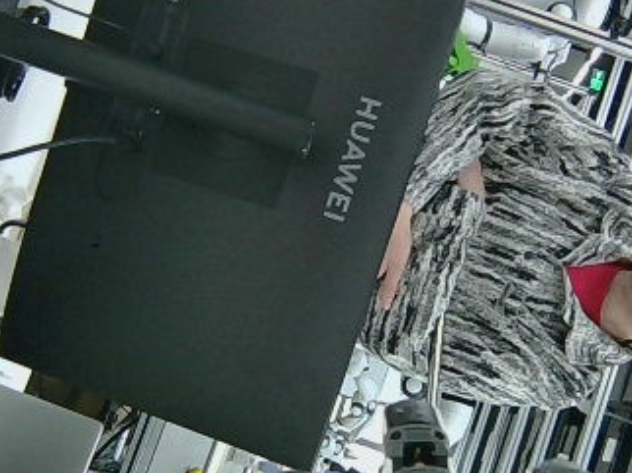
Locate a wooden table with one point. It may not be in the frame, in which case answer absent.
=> absent
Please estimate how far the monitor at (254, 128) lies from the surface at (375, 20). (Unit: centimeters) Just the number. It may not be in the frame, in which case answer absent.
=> 15.1
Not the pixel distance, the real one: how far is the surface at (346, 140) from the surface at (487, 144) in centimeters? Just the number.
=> 75.0
